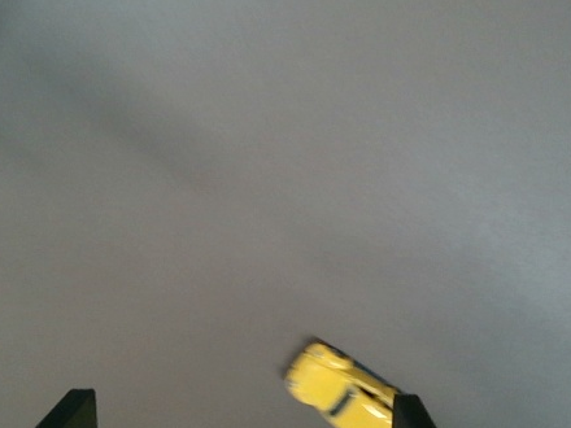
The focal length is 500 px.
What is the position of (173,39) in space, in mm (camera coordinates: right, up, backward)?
(-77, 120, -348)

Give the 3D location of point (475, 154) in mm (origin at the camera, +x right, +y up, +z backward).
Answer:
(134, 42, -359)

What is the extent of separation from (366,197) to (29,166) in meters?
0.25

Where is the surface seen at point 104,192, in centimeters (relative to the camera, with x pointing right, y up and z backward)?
(-13.4, 1.6, -36.9)

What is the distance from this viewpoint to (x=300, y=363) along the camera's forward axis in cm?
37.8

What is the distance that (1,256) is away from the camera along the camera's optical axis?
37.9 cm

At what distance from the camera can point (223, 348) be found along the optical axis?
0.39m

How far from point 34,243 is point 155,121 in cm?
13.3

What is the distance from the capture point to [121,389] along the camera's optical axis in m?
0.40

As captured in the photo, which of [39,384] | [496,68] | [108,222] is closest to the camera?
[496,68]

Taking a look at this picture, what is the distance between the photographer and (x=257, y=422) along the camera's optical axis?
401 mm

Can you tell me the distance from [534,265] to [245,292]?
215mm

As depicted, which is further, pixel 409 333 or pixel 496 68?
pixel 409 333

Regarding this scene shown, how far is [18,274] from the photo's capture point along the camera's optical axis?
38.2 centimetres

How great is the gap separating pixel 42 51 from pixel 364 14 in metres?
0.22

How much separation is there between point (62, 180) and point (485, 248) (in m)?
0.32

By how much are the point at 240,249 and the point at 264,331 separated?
0.07m

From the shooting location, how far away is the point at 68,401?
13.7 centimetres

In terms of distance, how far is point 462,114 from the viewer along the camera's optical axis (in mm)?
354

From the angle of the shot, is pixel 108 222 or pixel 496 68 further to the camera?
pixel 108 222

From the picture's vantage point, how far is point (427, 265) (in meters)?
0.38

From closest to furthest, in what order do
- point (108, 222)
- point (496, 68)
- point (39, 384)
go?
point (496, 68), point (108, 222), point (39, 384)

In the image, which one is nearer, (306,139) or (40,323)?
(306,139)
